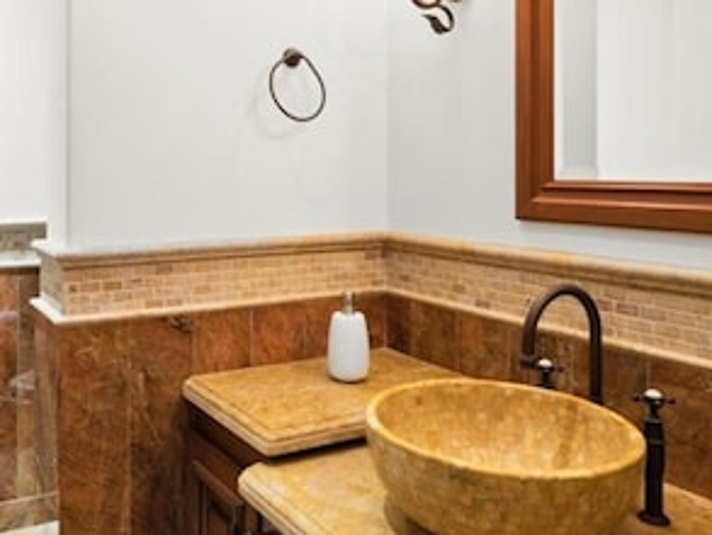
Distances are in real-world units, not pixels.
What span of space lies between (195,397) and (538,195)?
886 mm

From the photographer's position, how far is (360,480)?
129 centimetres

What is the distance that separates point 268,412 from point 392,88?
96 cm

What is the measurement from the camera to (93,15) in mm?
1381

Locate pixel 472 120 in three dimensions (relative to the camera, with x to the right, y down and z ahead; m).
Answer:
(0.27, -0.37, 1.68)

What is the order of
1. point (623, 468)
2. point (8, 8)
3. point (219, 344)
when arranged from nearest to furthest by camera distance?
point (623, 468), point (219, 344), point (8, 8)

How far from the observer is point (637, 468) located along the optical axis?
1.01 meters

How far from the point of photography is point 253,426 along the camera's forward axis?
53.6 inches

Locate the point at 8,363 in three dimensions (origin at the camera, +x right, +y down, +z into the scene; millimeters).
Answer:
(-1310, 364, 2405)

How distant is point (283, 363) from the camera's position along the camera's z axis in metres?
1.77

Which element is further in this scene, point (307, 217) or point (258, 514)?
point (307, 217)

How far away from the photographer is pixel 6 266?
2351mm

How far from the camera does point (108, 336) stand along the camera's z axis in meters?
1.50

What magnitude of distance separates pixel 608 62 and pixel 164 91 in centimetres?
97

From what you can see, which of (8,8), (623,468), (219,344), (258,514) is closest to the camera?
(623,468)

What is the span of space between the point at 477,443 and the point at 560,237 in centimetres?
49

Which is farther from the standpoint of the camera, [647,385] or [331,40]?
[331,40]

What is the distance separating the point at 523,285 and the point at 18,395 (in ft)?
6.20

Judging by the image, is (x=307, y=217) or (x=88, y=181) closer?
(x=88, y=181)

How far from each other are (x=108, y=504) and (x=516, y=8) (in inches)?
57.2

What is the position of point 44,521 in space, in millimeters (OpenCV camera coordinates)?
(-738, 593, 1571)

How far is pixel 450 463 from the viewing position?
3.20 ft

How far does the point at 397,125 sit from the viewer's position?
188cm
